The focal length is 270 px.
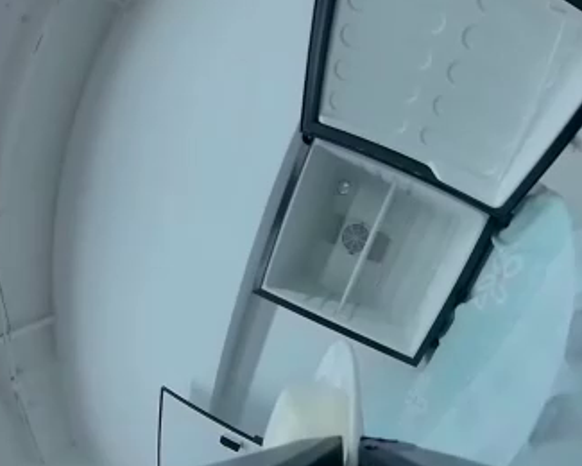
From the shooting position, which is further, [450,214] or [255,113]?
[255,113]

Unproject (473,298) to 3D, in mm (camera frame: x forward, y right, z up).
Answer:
(455, 366, -117)

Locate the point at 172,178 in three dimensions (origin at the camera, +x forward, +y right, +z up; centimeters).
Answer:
(129.4, -54.9, 26.6)

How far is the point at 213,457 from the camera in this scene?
1125 millimetres

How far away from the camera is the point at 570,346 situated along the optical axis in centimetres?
17.4

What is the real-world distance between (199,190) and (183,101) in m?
0.445

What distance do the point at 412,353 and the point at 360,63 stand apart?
0.585 meters

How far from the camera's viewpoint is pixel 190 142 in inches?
49.39

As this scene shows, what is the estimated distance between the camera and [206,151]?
122.3 cm

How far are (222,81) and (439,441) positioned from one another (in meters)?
1.442

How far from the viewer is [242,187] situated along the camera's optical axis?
116.0cm

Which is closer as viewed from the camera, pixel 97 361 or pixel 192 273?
pixel 192 273

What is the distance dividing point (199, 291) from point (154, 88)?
40.91 inches

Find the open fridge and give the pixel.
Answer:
[373, 255]

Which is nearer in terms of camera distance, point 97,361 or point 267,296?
point 267,296

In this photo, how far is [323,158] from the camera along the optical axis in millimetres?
639

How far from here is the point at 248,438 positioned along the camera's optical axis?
1.051 meters

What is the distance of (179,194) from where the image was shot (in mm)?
1280
